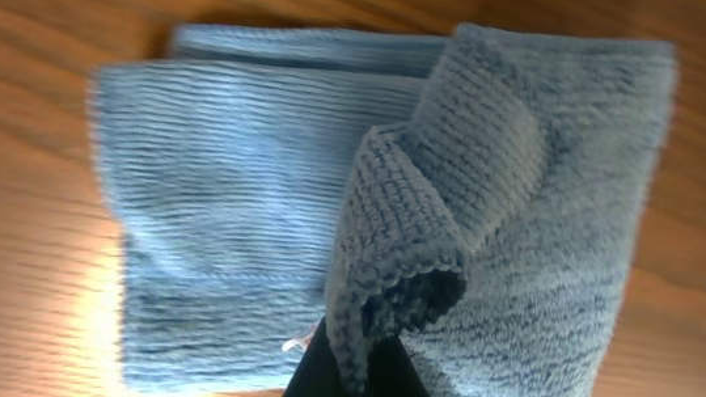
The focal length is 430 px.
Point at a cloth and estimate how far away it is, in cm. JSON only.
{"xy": [461, 207], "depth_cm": 11.8}
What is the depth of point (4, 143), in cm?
13.3
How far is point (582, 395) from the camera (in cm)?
15.5
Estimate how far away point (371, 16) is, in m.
0.140
